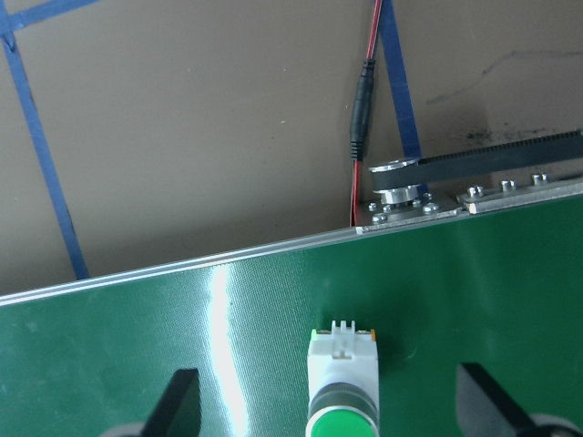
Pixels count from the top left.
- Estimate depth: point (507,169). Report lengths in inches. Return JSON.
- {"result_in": 8.2}
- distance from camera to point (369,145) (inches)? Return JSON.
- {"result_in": 10.2}
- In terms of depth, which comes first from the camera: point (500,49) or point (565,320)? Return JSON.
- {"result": "point (565,320)"}
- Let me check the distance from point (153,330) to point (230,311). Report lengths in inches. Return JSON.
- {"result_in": 1.8}
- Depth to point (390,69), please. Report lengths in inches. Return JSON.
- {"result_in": 9.9}
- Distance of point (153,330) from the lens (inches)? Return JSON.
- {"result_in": 9.0}
